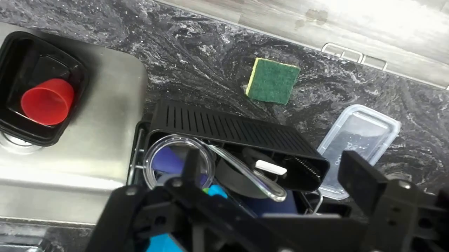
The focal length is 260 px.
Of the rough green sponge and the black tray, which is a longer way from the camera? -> The black tray.
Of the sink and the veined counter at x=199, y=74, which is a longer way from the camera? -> The sink.
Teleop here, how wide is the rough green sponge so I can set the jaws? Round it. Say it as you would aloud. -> Three inches.
